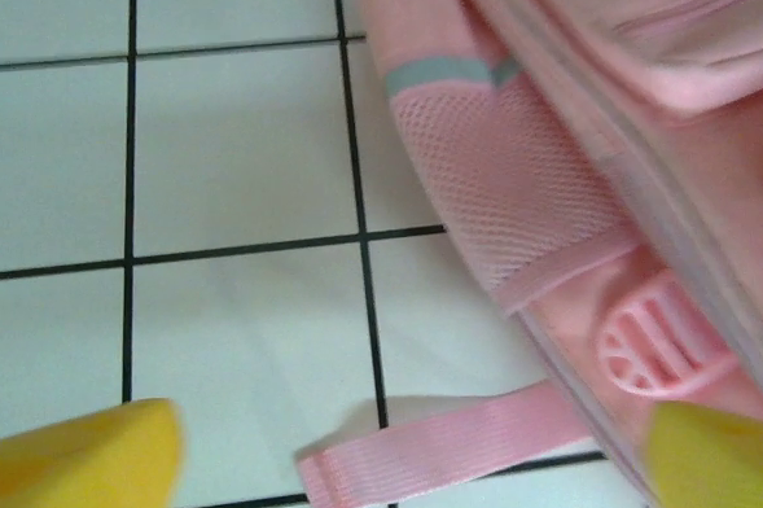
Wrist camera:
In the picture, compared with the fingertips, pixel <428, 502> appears lower.
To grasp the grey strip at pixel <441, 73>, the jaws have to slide right.
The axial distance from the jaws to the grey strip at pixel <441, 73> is 5.0 in.
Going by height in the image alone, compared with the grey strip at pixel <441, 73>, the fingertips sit lower.
